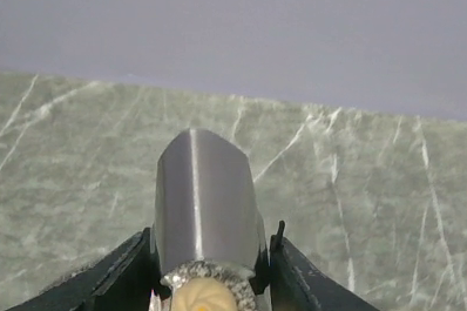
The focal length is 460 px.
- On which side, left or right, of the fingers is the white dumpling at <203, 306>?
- Left
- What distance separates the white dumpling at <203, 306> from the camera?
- 375 mm
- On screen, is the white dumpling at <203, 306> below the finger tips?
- Yes
